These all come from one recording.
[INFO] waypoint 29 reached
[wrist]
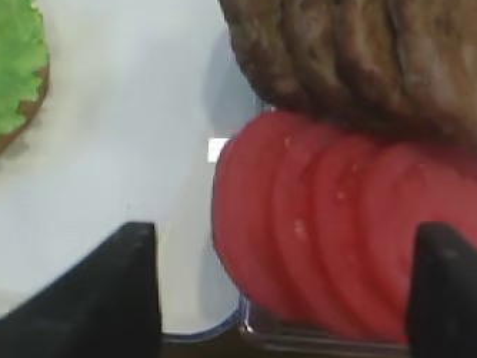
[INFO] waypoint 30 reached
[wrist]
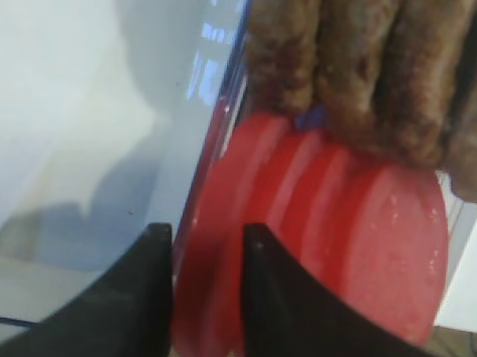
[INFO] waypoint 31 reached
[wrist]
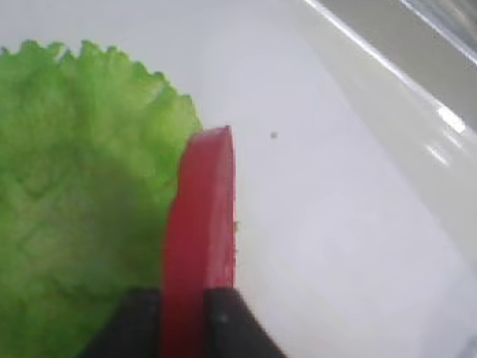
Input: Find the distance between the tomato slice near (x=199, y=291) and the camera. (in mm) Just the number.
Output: 113
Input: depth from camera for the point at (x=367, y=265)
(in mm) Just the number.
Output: 258
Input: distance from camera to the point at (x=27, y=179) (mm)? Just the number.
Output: 212
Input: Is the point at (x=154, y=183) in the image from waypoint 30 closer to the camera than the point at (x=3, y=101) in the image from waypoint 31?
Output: yes
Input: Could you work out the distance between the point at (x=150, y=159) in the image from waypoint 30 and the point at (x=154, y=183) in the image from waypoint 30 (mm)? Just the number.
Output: 9
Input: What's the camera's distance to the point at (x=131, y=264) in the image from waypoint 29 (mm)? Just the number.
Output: 105
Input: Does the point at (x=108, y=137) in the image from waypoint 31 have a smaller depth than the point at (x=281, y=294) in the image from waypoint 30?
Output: no
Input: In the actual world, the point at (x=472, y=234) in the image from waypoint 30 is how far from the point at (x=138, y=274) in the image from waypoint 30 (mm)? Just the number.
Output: 173
